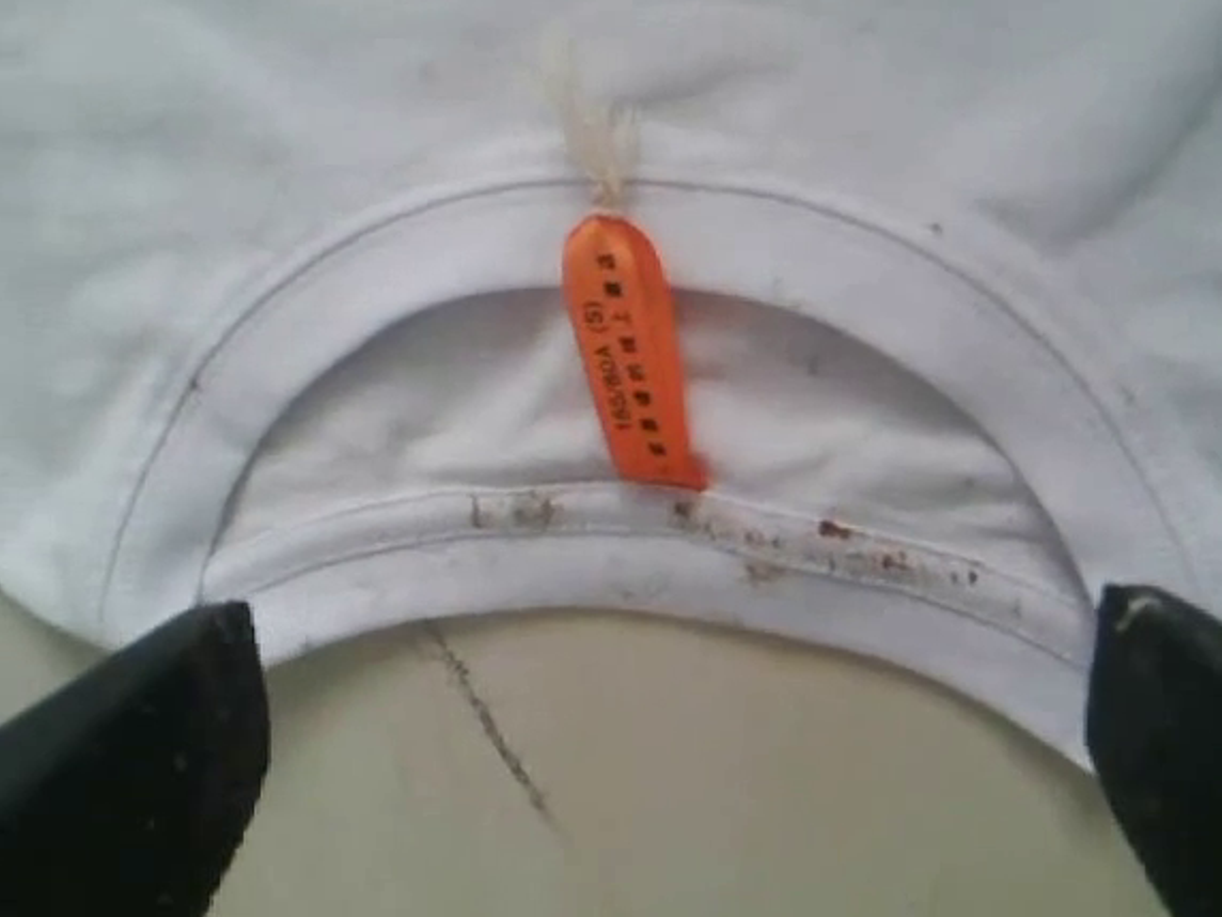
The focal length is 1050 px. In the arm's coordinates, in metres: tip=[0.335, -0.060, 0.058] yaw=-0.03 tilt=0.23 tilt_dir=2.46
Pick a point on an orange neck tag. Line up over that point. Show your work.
Orange neck tag: pixel (616, 293)
Going straight down, the gripper lands at: (748, 479)
Gap right in the picture: about -0.022 m
Gap up in the picture: about 0.034 m
Picture right, in the arm's axes = (cos(yaw), sin(yaw)) = (cos(-0.03), sin(-0.03)) = (1.000, -0.030)
Picture up, in the arm's axes = (-sin(yaw), cos(yaw)) = (0.030, 1.000)
Move = gap right * picture right + gap up * picture up = -0.022 * (1.000, -0.030) + 0.034 * (0.030, 1.000) = (-0.021, 0.035) m
Target = tip + move = (0.335, -0.060) + (-0.021, 0.035) = (0.314, -0.025) m
Length of the move = sqrt((-0.021)^2 + 0.035^2) = 0.041 m
Lined up to begin with (within 0.02 m)? 0.041 >= 0.02, so no
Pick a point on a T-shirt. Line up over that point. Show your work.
T-shirt: pixel (992, 197)
Going straight down, the gripper lands at: (748, 479)
Gap right in the picture: about 0.038 m
Gap up in the picture: about 0.051 m
Picture right, in the arm's axes = (cos(yaw), sin(yaw)) = (cos(-0.03), sin(-0.03)) = (1.000, -0.030)
Picture up, in the arm's axes = (-sin(yaw), cos(yaw)) = (0.030, 1.000)
Move = gap right * picture right + gap up * picture up = 0.038 * (1.000, -0.030) + 0.051 * (0.030, 1.000) = (0.040, 0.050) m
Target = tip + move = (0.335, -0.060) + (0.040, 0.050) = (0.375, -0.010) m
Length of the move = sqrt(0.040^2 + 0.050^2) = 0.064 m
Lined up to begin with (within 0.02 m)? 0.064 >= 0.02, so no
